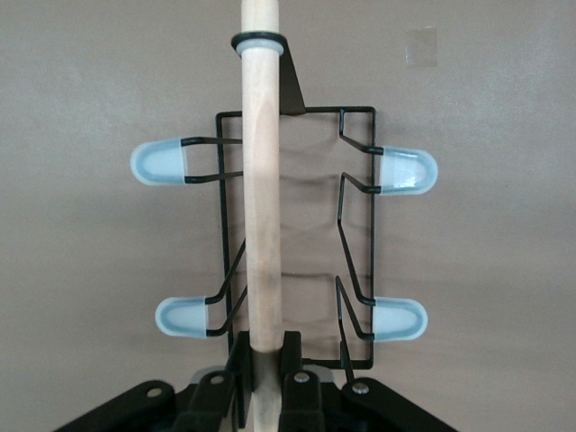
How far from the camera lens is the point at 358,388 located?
109mm

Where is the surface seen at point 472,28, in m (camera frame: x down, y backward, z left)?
(-0.149, -0.269, -0.141)

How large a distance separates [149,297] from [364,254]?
203 millimetres

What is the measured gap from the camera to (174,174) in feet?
0.50

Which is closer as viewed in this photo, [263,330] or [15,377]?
[263,330]

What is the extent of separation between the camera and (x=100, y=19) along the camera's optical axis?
292 mm

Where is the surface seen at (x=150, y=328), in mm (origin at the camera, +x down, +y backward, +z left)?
(105, -334, 135)

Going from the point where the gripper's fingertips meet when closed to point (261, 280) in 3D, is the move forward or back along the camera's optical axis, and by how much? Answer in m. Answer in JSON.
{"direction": "back", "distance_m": 0.031}

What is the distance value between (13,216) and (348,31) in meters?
0.35

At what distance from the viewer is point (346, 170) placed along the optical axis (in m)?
0.29

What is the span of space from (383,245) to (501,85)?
0.515 ft

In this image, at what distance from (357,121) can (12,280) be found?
361 millimetres

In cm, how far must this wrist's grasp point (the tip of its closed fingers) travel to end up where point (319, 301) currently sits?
15.5

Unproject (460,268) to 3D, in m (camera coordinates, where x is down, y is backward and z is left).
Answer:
(0.042, -0.299, -0.146)

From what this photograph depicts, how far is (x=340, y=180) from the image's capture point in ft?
0.97

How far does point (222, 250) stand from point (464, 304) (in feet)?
0.72

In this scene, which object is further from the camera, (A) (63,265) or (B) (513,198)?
(A) (63,265)

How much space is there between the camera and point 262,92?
121mm

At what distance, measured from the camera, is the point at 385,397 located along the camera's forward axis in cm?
10.5

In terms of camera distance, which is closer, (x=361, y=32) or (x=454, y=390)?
(x=361, y=32)

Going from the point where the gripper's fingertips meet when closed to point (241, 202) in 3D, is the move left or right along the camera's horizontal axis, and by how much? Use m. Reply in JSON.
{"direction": "left", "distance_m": 0.032}

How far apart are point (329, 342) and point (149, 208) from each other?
0.671 feet

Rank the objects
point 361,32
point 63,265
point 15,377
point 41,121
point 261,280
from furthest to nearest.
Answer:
point 15,377 > point 63,265 > point 41,121 > point 361,32 > point 261,280

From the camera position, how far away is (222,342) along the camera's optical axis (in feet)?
1.08

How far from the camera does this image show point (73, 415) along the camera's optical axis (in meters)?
0.36

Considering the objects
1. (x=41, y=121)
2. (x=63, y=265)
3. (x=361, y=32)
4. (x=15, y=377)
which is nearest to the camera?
(x=361, y=32)

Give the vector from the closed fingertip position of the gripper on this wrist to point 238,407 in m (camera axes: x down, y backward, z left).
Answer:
(0.005, 0.040, 0.008)
